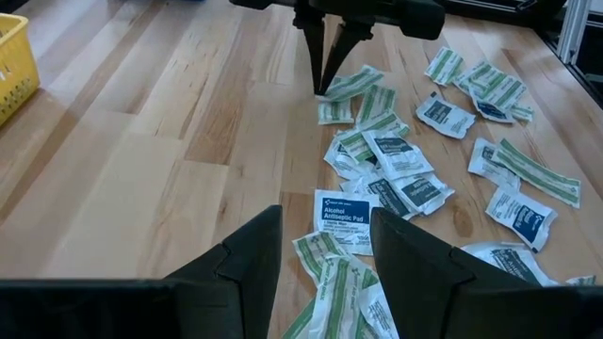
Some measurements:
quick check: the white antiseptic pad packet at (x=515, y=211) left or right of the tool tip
Right, no doubt.
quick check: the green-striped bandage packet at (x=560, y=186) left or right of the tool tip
Right, no doubt.
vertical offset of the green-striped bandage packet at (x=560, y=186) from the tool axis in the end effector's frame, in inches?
It's 2.3 inches down in the gripper's frame.
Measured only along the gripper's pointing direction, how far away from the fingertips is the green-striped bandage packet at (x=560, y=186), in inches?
Still 6.9 inches.
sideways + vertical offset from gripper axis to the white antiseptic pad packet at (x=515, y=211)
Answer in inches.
Go 6.9 inches right and 2.7 inches down.
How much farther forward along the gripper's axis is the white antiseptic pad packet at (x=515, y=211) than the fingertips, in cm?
It's 14.1 centimetres.
